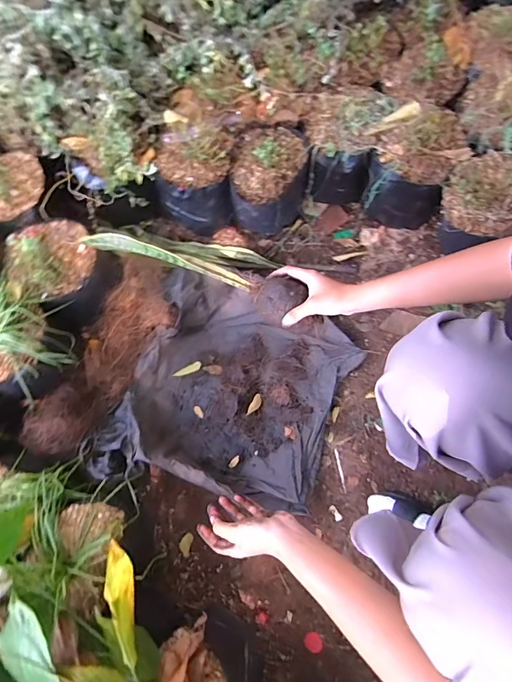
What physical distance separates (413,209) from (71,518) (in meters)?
0.754

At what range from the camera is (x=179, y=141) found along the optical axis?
668 millimetres

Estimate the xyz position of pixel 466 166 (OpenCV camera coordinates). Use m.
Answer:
(0.333, -0.277, 0.618)

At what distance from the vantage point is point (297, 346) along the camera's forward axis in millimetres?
762

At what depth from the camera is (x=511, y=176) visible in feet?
1.961

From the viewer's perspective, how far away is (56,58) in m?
0.678

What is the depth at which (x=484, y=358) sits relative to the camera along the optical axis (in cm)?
32.8

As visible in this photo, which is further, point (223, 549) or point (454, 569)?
point (223, 549)

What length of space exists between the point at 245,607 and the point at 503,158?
33.56 inches

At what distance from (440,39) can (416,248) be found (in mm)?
351

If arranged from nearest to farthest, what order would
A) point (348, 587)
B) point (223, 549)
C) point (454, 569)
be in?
point (454, 569) → point (348, 587) → point (223, 549)

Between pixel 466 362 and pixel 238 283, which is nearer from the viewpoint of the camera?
pixel 466 362

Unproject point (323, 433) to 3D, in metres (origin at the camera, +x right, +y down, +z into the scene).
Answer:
(0.127, 0.173, 0.730)

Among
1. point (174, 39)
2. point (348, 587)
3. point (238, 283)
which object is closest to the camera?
point (348, 587)

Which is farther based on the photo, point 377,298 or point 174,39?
point 174,39

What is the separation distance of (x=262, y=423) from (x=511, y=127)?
633 mm

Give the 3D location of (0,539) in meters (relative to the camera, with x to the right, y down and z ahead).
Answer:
(-0.315, 0.244, 0.481)

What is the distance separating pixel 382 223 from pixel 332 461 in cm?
48.0

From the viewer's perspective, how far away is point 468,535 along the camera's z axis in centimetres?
27.7

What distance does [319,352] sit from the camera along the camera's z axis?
0.756 m

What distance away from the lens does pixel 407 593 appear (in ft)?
0.971

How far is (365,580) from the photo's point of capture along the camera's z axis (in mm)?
411

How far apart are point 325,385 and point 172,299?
0.332 m
